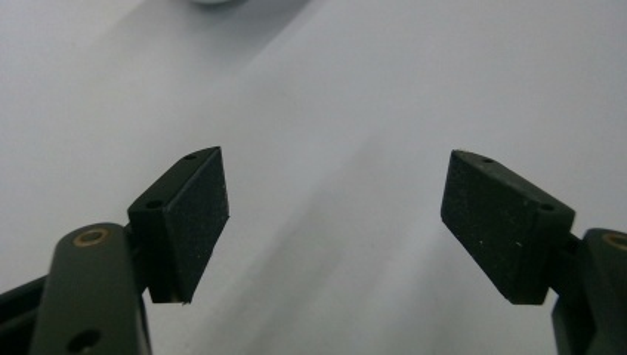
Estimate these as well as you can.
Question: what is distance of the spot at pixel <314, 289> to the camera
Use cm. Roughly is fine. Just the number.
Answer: 14

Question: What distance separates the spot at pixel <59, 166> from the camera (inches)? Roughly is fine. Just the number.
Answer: 7

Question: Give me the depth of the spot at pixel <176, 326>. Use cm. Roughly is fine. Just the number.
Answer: 14

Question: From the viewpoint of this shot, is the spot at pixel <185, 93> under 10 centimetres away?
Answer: no

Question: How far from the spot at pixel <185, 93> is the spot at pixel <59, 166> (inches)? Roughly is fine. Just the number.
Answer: 3

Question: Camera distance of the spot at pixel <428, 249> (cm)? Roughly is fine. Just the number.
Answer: 15

